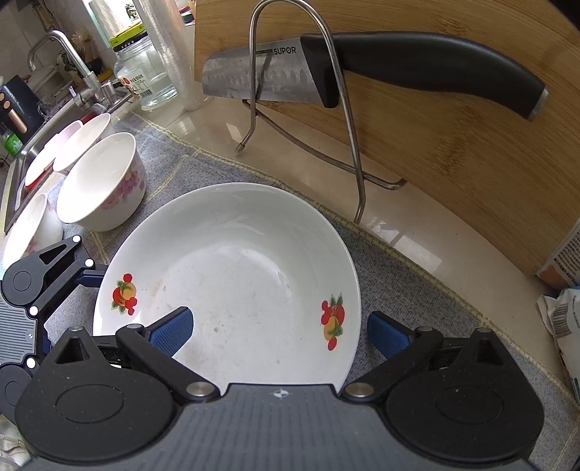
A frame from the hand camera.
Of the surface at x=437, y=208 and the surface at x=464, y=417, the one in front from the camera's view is the surface at x=464, y=417.
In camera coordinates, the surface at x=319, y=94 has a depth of 5.9 in.
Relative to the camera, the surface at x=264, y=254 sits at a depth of 7.6 in.
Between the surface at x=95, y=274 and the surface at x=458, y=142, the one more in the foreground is the surface at x=458, y=142.
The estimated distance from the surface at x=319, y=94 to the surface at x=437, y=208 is 4.9 in.
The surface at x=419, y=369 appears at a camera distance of 2.7 in.
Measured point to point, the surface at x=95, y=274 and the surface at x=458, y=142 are 10.2 in apart.
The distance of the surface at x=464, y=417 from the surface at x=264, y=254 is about 6.5 in.
